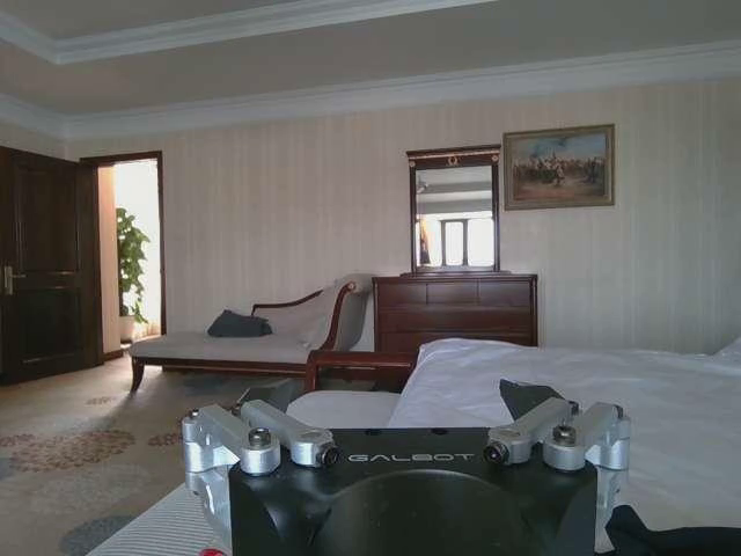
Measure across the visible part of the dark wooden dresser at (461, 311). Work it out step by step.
Physical span ~ 108.2 cm
Opposite edges: (376, 313), (537, 311)
Span in the image = sqrt((537 - 376)**2 + (313 - 311)**2) = 161 px
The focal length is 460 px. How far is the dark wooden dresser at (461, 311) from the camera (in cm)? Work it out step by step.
Distance from the camera = focal length * physical span / span in the image = 460 * 108.2 / 161 = 309.1 cm
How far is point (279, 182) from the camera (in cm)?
382.2
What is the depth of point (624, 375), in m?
1.151
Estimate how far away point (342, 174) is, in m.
3.702
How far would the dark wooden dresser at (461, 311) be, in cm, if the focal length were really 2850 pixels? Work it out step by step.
Distance from the camera = focal length * physical span / span in the image = 2850 * 108.2 / 161 = 1915.3 cm
